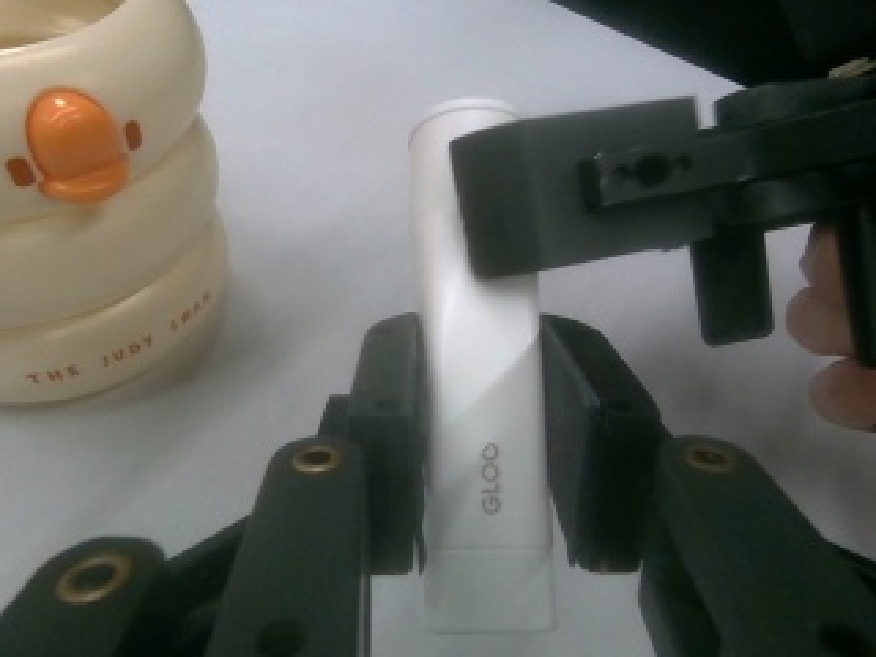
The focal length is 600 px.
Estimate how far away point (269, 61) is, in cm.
31.9
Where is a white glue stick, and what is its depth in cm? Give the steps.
Position in the image: (477, 357)
Edges: (427, 367), (540, 363)
Span in the image = √((540 - 427)² + (367 - 363)²) = 113 px
True span ≈ 1.6 cm
Distance = focal length · true span / span in the image = 600 · 1.6 / 113 = 8.5 cm
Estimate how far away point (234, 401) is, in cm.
18.3
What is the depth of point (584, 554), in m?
0.075
